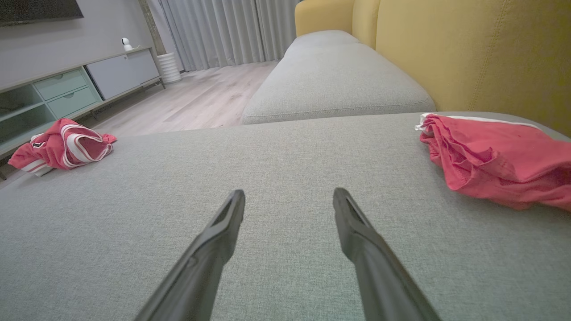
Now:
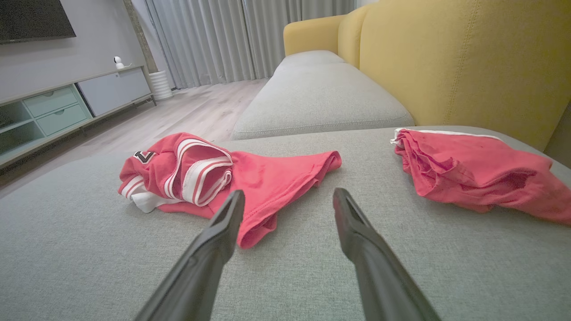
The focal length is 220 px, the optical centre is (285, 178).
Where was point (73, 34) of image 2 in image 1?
[80, 15]
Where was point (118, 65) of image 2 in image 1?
[126, 47]
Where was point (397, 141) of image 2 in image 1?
[423, 128]
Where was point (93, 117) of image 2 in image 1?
[103, 101]
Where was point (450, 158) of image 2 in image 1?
[489, 149]
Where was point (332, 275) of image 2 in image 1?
[353, 275]
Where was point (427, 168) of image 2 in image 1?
[460, 159]
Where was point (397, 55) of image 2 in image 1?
[419, 33]
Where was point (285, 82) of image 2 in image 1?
[297, 64]
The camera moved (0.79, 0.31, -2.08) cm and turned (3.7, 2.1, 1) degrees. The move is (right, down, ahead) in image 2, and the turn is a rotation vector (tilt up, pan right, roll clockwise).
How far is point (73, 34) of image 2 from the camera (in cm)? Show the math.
Match in image 1: (80, 15)
Lens distortion: too large to triangulate
Depth ~ 203.0 cm
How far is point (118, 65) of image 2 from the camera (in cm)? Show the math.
Match in image 1: (126, 47)
Lens distortion: small
Corrected for the turn = (126, 47) rotated by (-3.7, -2.1, -1) degrees = (117, 65)
Shift in x = 117 - 118 = -1 px, too small to triangulate
Depth ~ 243.0 cm
